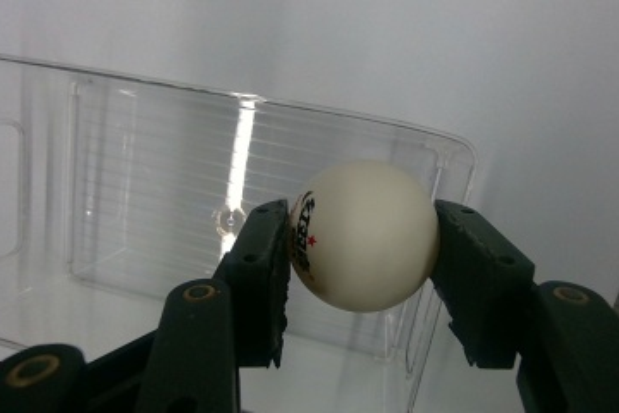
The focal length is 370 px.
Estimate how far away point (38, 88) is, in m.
0.260
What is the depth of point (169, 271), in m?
0.271
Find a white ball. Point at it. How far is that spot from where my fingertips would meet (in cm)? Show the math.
Where the fingertips would meet: pixel (362, 228), depth ≈ 11.2 cm
White ball: pixel (365, 234), depth ≈ 7.6 cm
Ahead = object depth - fingertip depth = 7.6 - 11.2 = -3.6 cm
Right of the fingertips ≈ -0.3 cm
Down from the fingertips ≈ -0.1 cm
Distance = sqrt(ahead^2 + right^2 + down^2) = sqrt((-3.6)^2 + (-0.3)^2 + (-0.1)^2) = 3.6 cm
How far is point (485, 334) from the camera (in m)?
0.065
